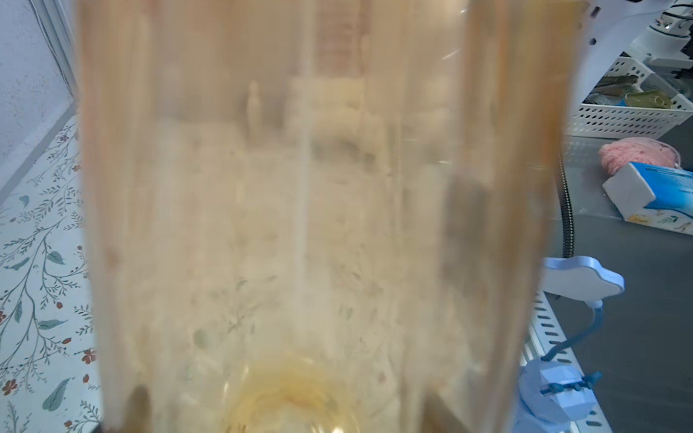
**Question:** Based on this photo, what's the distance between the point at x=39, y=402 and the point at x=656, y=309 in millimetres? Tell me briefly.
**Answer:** Just about 792 mm.

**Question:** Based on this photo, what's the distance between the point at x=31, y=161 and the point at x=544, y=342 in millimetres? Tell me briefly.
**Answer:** Just about 844 mm.

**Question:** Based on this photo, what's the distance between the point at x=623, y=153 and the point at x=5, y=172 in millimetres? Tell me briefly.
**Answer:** Just about 1090 mm.

